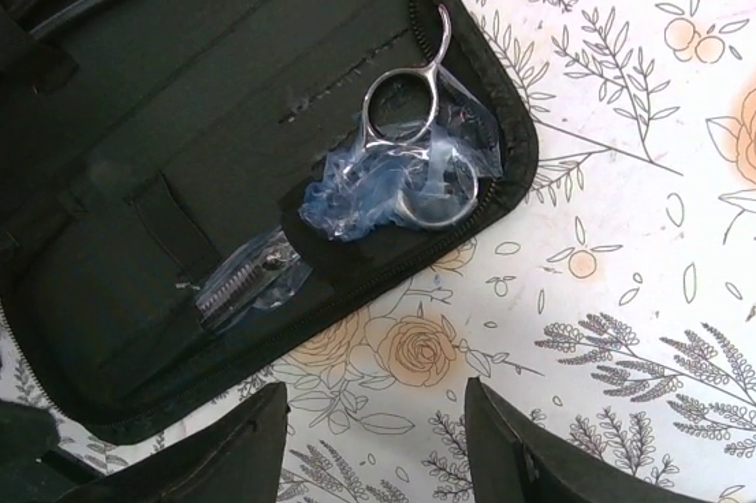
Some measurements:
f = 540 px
From the end effector fingertips to the black elastic strap at (44, 67) it is 6.4 in.
Looking through the camera, the black pouch is about 8.0 in away.
Lining my fingers up with the black pouch takes a sideways move of 3.7 in left.
